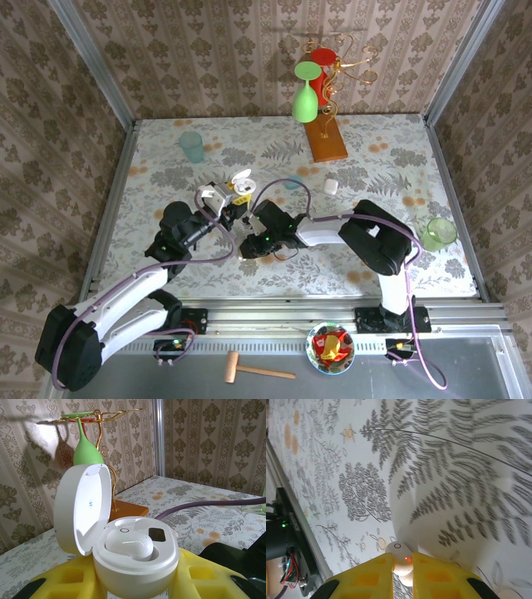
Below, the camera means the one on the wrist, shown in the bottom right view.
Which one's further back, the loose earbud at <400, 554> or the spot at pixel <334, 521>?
The spot at pixel <334, 521> is the farther one.
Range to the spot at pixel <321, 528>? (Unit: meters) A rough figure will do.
The camera is 0.20 meters from the spot at pixel <321, 528>.
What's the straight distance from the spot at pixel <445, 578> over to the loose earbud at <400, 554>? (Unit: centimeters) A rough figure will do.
It comes to 3 centimeters.
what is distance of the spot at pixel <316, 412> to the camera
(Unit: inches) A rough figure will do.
That's 7 inches.
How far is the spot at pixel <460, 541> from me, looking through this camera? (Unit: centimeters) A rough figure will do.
Maybe 8 centimeters.
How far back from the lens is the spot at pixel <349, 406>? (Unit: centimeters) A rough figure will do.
I'd say 14 centimeters.
